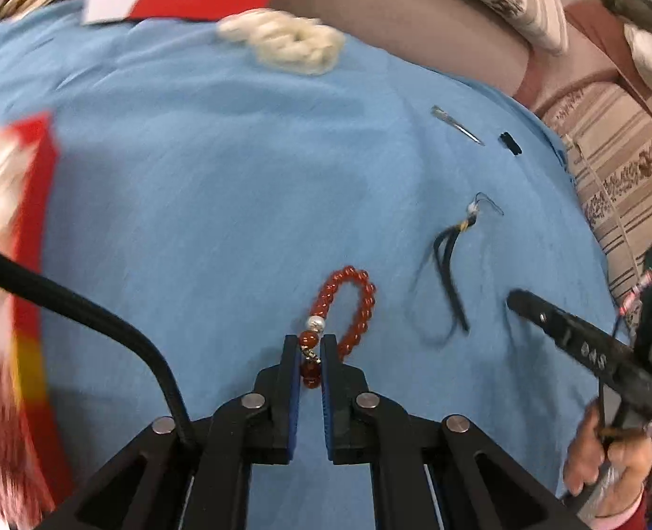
1. Compute the depth of the surface at (218, 327) in camera coordinates. [m] No need to be exact.
0.12 metres.
2. the depth at the surface at (105, 246) (m)? No need to be exact.
0.11 metres.
3. Compare the surface at (276, 423) with the surface at (520, 338): which one is closer to the camera?
The surface at (276, 423).
4. If I'm looking through this camera, how far away is the surface at (449, 411) (m)? No need to be exact.
0.15 metres.
5. Which is the more faraway one, the surface at (303, 278) or the surface at (263, 372)?
The surface at (303, 278).
6. need distance the surface at (449, 411) to the surface at (263, 372)
[m] No need to be exact.
0.12 metres.
